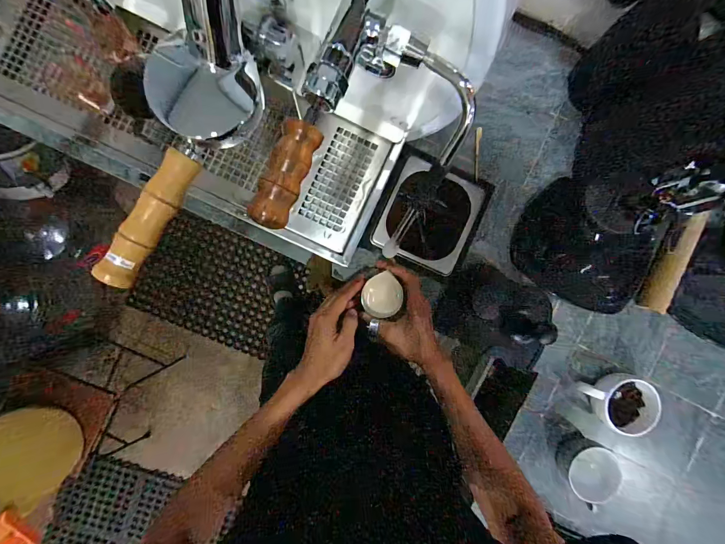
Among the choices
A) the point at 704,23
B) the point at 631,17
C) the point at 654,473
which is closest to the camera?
the point at 704,23

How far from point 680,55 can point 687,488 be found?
773 mm

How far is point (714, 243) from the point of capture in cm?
65.8

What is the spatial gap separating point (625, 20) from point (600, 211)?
0.984ft

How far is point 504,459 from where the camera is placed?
1.561 ft

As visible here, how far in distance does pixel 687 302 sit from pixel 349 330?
0.78 meters

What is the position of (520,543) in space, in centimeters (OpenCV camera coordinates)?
(19.1, 32.8, 41.3)

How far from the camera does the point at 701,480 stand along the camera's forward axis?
659 mm

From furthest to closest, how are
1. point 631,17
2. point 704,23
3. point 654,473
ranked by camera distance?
point 654,473, point 631,17, point 704,23

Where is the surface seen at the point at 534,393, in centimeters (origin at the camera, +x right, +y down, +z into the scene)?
(32.4, 23.0, 64.3)

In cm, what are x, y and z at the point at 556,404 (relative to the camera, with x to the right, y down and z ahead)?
(36.3, 24.7, 63.8)

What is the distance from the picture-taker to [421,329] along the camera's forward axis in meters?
0.53

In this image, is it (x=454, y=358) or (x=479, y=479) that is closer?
(x=479, y=479)

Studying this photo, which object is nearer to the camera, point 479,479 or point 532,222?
point 479,479

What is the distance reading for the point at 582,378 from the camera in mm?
633

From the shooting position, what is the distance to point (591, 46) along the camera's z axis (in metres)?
0.59

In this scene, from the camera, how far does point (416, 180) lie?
2.011ft

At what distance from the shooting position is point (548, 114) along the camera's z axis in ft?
2.03

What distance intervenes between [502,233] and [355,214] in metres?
0.32

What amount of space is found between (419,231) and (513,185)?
0.18 meters

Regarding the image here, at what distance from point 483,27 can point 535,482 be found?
721 mm

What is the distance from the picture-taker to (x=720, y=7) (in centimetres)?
43.8

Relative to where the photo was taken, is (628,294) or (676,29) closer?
(676,29)
